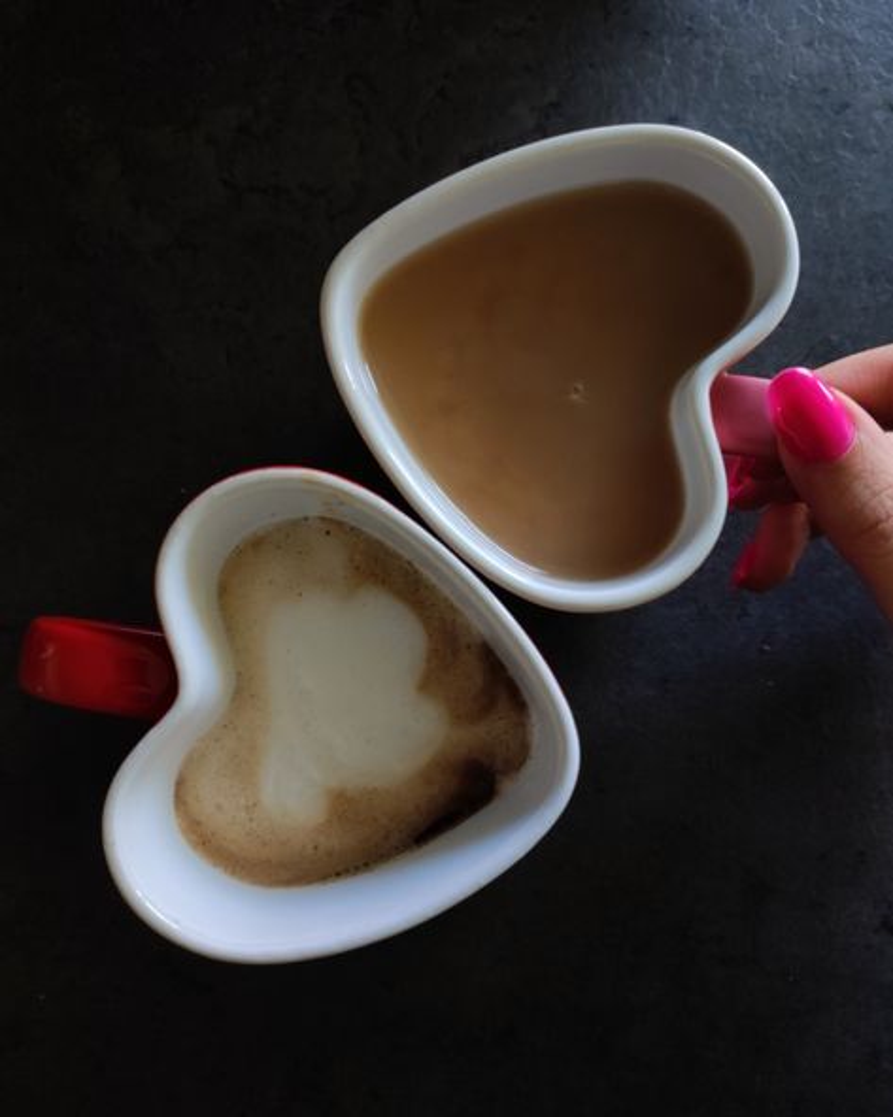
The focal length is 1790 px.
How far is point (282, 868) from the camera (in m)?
0.397
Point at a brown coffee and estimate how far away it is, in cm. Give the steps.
Position in the image: (557, 366)
Edges: (489, 533), (637, 182)
Apparent span = √((637 − 489)² + (533 − 182)²) = 381 px
True span ≈ 8.1 cm
Depth = focal length × true span / apparent span = 1790 × 8.1 / 381 = 38.1 cm
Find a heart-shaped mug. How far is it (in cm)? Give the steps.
Position in the image: (208, 695)
Edges: (42, 619), (484, 883)
Apparent span = √((484 − 42)² + (883 − 619)²) = 515 px
True span ≈ 10.7 cm
Depth = focal length × true span / apparent span = 1790 × 10.7 / 515 = 37.2 cm
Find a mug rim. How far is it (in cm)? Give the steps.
Position in the image: (216, 704)
Edges: (223, 482), (404, 927)
Apparent span = √((404 − 223)² + (927 − 482)²) = 480 px
True span ≈ 9.9 cm
Depth = focal length × true span / apparent span = 1790 × 9.9 / 480 = 36.9 cm
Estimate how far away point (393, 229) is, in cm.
36.1
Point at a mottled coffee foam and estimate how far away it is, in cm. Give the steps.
Position in the image: (369, 800)
Edges: (282, 883), (399, 555)
Apparent span = √((399 − 282)² + (883 − 555)²) = 348 px
True span ≈ 7.7 cm
Depth = focal length × true span / apparent span = 1790 × 7.7 / 348 = 39.6 cm
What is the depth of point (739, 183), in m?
0.361
